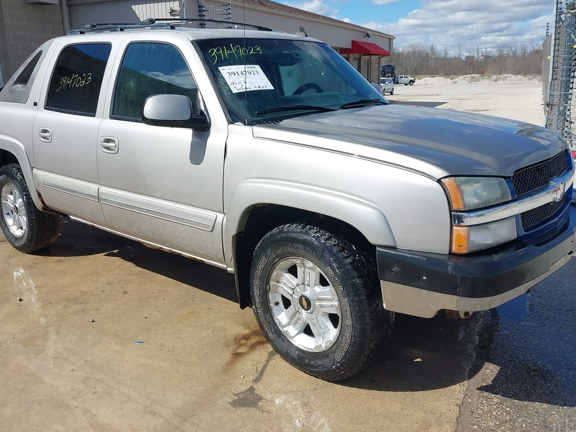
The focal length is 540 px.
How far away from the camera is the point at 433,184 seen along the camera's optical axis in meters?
2.51

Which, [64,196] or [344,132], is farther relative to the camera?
[64,196]

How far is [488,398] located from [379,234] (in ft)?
3.73

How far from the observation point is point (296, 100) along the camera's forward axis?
3670 mm

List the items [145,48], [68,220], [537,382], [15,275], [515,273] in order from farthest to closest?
[68,220], [15,275], [145,48], [537,382], [515,273]

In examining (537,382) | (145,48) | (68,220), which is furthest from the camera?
(68,220)

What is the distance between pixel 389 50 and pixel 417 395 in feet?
116

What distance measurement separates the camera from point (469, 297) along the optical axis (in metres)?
2.52

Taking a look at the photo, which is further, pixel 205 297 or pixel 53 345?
pixel 205 297

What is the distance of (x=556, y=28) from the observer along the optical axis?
939 centimetres

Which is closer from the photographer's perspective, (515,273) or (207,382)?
(515,273)

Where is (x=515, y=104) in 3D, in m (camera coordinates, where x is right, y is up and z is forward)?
(11.10, 5.48, 26.59)

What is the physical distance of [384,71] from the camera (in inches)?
2344

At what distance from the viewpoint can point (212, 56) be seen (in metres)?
3.52

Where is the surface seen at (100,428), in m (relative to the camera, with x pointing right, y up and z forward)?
(-0.94, -1.06, 2.72)

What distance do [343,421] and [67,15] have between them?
44.1ft

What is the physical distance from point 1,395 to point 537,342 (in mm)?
3220

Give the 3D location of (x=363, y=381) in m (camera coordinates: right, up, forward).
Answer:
(0.43, -0.94, 3.13)

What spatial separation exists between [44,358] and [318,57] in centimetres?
288

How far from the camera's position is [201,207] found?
3.43m

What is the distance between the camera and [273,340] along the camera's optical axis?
3254mm

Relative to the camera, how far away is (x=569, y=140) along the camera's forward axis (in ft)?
31.4

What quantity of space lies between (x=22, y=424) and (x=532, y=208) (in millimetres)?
2844
